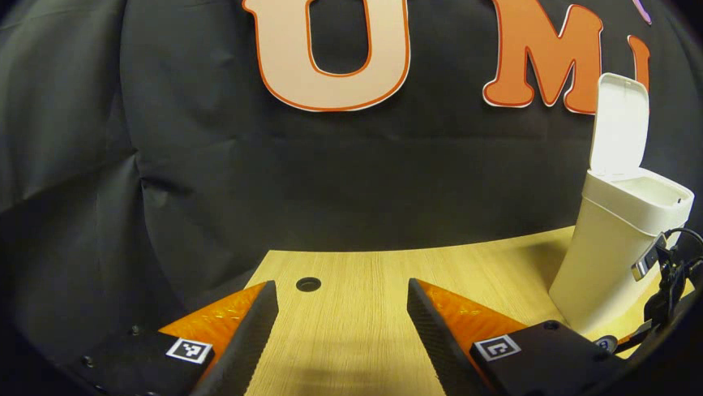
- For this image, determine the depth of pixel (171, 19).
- 30.8 centimetres
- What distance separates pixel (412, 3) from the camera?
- 33.1 centimetres
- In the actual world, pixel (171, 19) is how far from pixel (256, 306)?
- 59.7 centimetres
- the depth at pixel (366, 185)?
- 53.9 centimetres
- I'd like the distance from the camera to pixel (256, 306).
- 11.2 centimetres
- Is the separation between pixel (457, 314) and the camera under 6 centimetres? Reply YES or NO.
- NO
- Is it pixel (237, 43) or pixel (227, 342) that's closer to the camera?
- pixel (227, 342)
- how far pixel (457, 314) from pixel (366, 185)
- 44.7 centimetres
